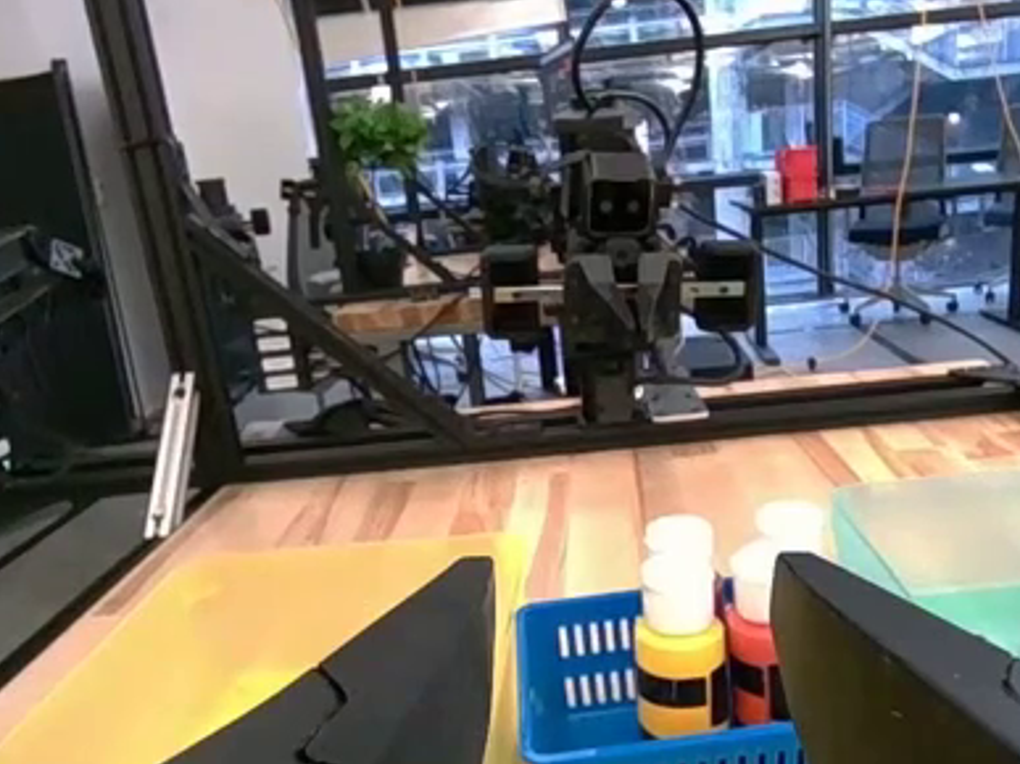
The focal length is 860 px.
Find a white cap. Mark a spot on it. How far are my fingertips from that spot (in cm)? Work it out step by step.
Where the fingertips would meet: at (651, 604), depth ~ 10.9 cm
White cap: at (676, 578), depth ~ 31.2 cm
Forward = object depth - fingertip depth = 31.2 - 10.9 = 20.3 cm
Right of the fingertips ~ 2.9 cm
Down from the fingertips ~ 2.5 cm
Straight-line distance = sqrt(forward**2 + right**2 + down**2) = sqrt(20.3**2 + 2.9**2 + 2.5**2) = 20.7 cm
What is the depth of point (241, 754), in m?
0.060
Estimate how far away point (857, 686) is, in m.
0.087
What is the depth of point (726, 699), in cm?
32.5
